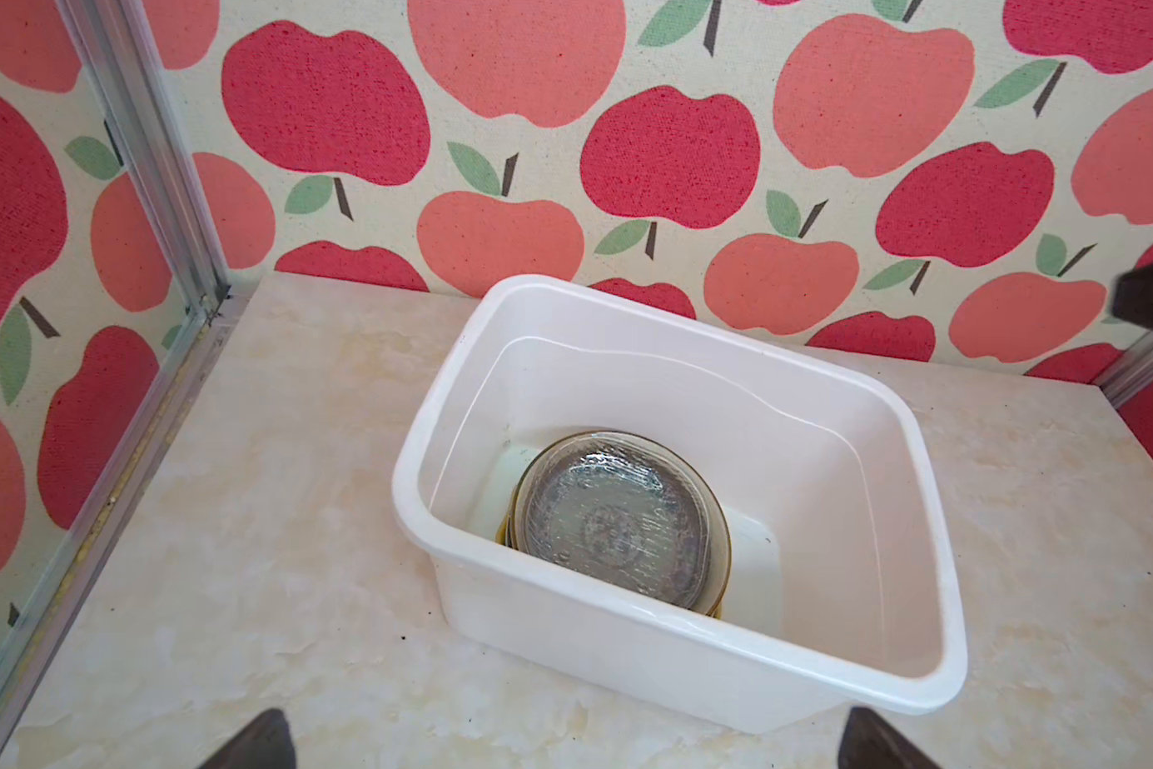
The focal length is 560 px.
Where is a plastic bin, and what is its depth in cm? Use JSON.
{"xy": [643, 661], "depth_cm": 35.4}
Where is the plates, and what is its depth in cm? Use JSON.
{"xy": [614, 521], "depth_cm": 47.1}
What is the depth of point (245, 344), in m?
0.584
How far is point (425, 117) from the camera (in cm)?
54.1
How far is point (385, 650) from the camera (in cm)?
42.5
